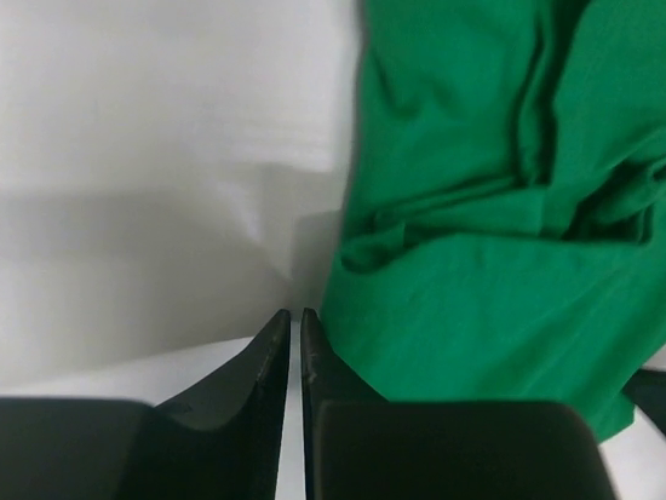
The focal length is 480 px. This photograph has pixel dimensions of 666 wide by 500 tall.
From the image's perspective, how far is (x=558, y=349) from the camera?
20.4 cm

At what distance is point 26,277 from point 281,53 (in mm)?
79

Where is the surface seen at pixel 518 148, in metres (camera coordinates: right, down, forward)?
(0.056, -0.031, 0.145)

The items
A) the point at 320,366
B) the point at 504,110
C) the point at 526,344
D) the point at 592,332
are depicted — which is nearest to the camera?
the point at 320,366

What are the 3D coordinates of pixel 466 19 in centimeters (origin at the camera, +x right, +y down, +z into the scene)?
(3.2, -5.6, 11.7)

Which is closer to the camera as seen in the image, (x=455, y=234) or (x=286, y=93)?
(x=286, y=93)

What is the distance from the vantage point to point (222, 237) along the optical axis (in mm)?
125

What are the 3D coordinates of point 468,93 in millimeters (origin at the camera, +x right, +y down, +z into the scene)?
(36, -42, 129)

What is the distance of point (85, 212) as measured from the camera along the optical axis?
0.105m

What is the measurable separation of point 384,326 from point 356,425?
121 mm

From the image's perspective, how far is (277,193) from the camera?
0.418ft

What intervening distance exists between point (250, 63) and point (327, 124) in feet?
0.085

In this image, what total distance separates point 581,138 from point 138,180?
131 mm

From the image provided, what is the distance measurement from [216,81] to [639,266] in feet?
0.638

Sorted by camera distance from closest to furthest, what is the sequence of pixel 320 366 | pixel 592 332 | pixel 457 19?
pixel 320 366, pixel 457 19, pixel 592 332

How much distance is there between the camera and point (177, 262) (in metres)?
0.121

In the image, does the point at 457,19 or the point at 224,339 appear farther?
the point at 224,339

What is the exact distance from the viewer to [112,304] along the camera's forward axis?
118 mm

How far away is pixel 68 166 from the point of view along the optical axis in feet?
0.327

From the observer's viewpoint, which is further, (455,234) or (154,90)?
(455,234)

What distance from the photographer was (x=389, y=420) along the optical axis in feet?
0.107

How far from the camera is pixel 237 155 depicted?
0.117 m

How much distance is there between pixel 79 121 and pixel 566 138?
13.2 cm
